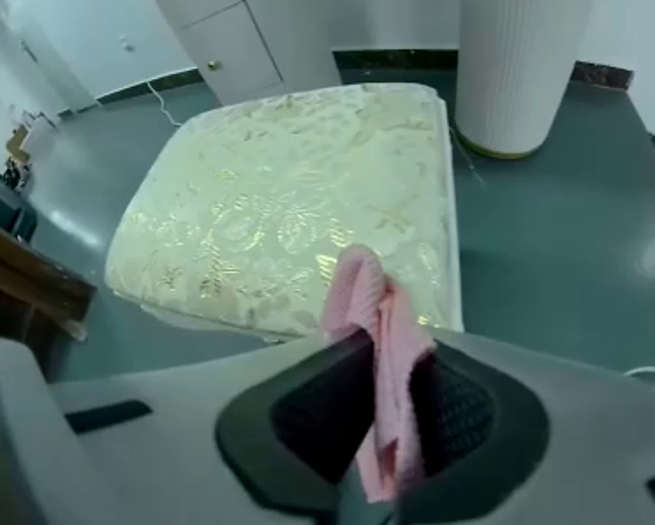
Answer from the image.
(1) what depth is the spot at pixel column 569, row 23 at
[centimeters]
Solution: 20.8 cm
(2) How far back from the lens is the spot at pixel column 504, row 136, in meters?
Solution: 0.504 m
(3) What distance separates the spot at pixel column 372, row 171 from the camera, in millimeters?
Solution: 192 mm
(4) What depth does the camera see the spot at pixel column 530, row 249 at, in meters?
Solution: 0.493 m
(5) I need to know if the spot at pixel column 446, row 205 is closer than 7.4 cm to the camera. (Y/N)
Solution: N
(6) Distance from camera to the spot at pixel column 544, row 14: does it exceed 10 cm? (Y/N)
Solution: Y
